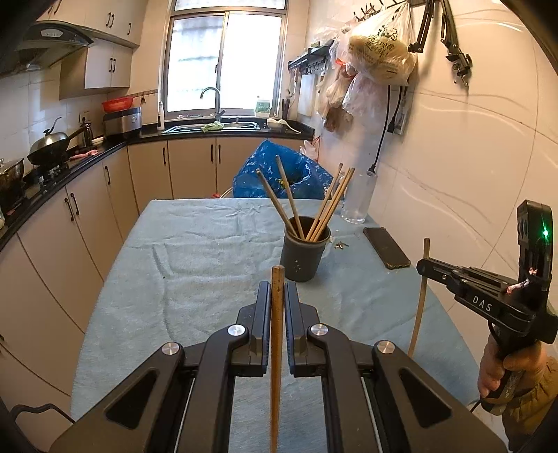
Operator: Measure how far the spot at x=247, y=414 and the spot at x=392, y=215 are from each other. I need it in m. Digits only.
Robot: 0.746
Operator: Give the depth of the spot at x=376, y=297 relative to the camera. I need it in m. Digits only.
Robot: 0.384
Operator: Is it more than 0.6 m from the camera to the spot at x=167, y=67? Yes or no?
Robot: Yes.
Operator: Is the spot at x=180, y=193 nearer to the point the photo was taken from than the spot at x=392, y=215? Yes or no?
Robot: No.
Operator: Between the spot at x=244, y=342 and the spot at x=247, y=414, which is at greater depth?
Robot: spot at x=247, y=414
